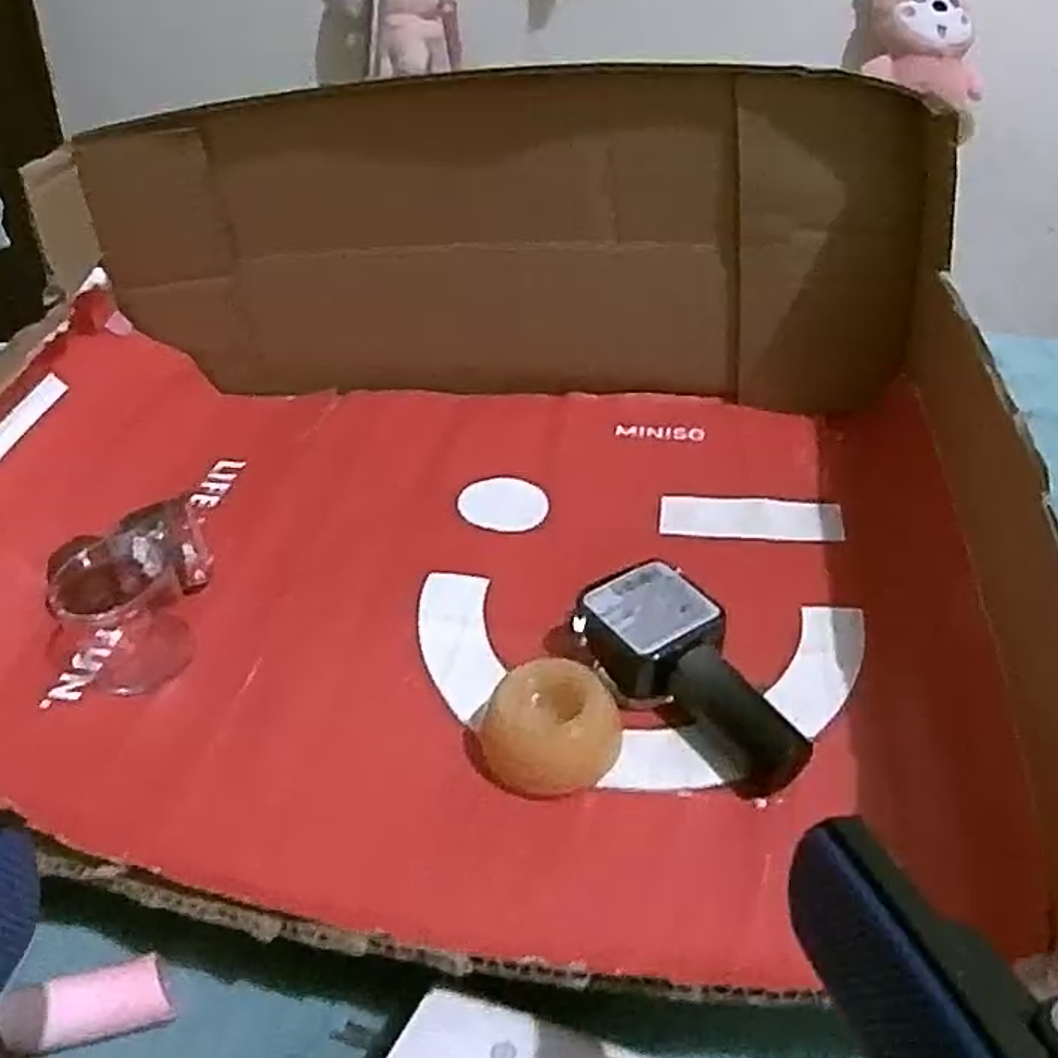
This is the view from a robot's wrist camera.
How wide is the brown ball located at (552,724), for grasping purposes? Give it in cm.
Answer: 3.6 cm
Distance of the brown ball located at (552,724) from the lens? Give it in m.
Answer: 0.222 m
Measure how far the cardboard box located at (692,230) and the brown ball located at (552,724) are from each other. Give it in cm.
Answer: 20.2 cm
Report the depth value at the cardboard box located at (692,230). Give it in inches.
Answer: 12.5 in
